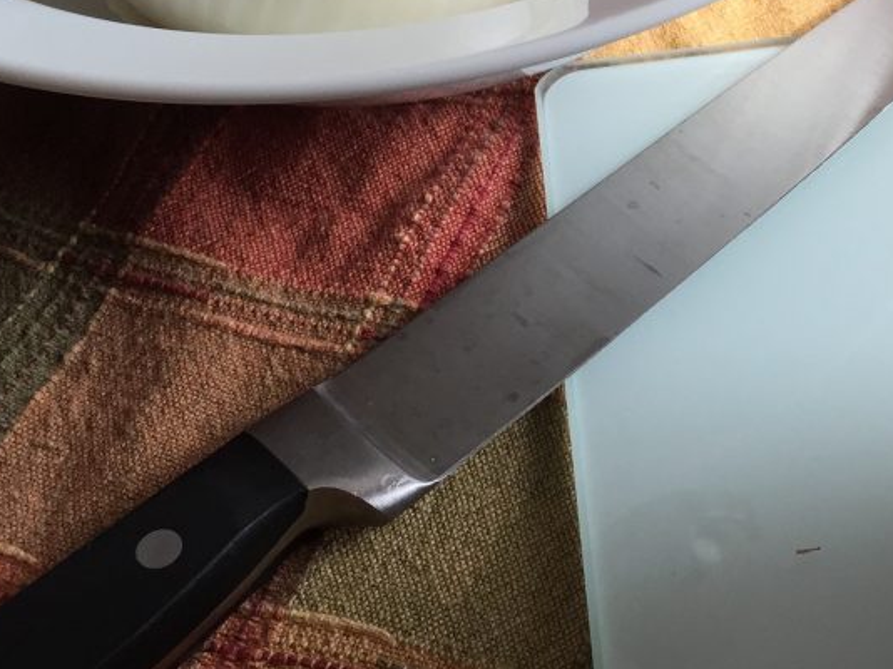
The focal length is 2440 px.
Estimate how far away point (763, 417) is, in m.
0.387
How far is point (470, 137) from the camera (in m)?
0.439
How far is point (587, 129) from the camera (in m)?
0.431
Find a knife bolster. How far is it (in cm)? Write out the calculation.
Location: (340, 465)
Edge pixels: (270, 417), (403, 509)
Size in pixels = sqrt((403 - 270)^2 + (509 - 417)^2) = 162 px
Actual size: about 2.5 cm
Depth = focal length * actual size / size in pixels = 2440 * 2.5 / 162 = 37.7 cm
